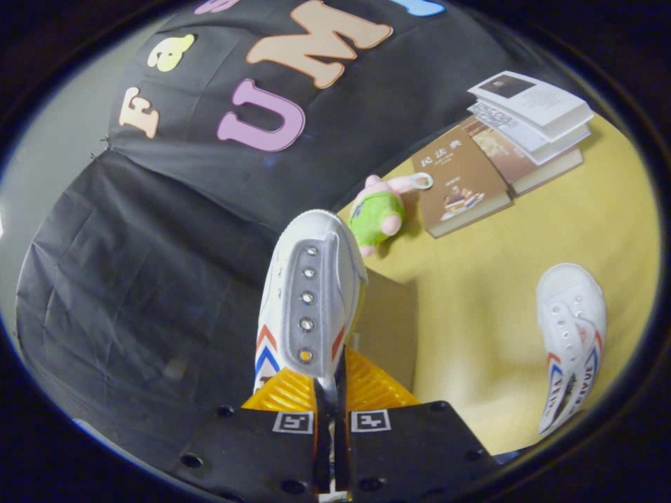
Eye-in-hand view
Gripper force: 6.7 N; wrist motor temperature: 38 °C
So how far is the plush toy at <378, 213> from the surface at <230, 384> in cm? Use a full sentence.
The plush toy at <378, 213> and the surface at <230, 384> sit about 80.5 cm from each other.
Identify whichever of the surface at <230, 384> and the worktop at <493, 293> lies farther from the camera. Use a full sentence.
Of the surface at <230, 384> and the worktop at <493, 293>, the more distant from the viewpoint is the surface at <230, 384>.
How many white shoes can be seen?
Two
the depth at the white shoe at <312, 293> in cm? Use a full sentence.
The distance between the lens and the white shoe at <312, 293> is 10.9 cm.
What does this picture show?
A gripper with orange-yellow fingers is at a white shoe, with another white shoe, a green and pink plush toy and some books on a yellowish surface, and black cloth with colourful letters behind.
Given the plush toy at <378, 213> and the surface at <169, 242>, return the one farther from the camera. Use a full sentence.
Comparing how far the plush toy at <378, 213> and the surface at <169, 242> are from the camera, the farther is the surface at <169, 242>.
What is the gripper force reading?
6.7 N
